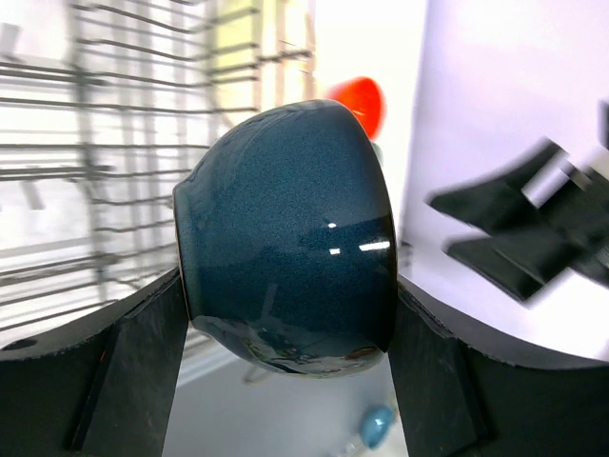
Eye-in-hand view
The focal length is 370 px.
**Question:** will need to grip the glossy dark blue bowl at (x=284, y=223), how wide is it
In centimetres, please. Just the number.
**Answer:** 7

**Question:** the depth at the glossy dark blue bowl at (x=284, y=223)? In centimetres, please. Just the number.
**Answer:** 11

